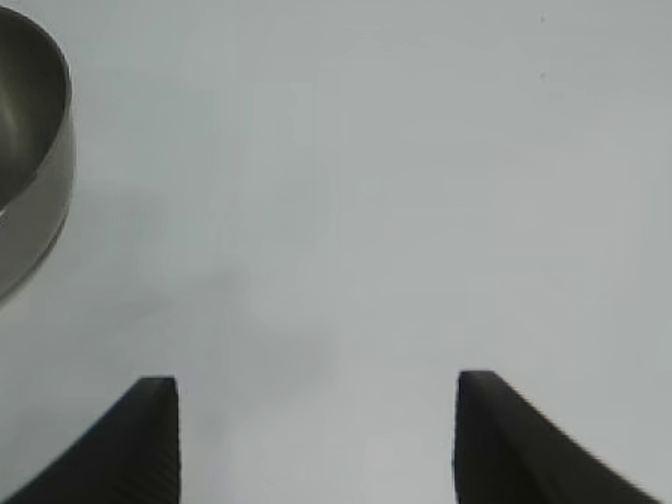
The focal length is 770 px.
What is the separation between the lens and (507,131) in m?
0.470

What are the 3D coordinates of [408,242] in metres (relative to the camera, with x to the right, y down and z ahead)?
(0.039, -0.005, 0.420)

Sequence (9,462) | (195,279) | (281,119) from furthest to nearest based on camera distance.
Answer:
(281,119) → (195,279) → (9,462)

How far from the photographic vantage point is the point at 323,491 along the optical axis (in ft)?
1.099

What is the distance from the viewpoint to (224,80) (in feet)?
1.673

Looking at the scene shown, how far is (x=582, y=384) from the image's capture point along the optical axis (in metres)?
0.364

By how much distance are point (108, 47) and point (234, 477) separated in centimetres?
33.5

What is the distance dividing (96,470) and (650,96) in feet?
1.544

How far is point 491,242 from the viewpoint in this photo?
16.46 inches

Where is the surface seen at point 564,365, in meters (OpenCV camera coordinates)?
(0.107, 0.053, 0.371)

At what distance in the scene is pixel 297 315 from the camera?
1.284 ft

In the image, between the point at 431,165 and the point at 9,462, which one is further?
the point at 431,165

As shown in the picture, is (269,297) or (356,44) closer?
(269,297)

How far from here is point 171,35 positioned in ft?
1.782

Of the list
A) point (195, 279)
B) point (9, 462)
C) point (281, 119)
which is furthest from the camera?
point (281, 119)

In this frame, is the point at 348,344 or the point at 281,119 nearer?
the point at 348,344

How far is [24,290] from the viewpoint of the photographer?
1.334ft

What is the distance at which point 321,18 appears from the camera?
1.803ft

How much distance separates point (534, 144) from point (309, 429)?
22.3 cm

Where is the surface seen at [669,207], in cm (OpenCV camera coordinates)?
(18.1, -2.4, 43.0)

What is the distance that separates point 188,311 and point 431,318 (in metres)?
0.124

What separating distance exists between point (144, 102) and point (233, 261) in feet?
0.494
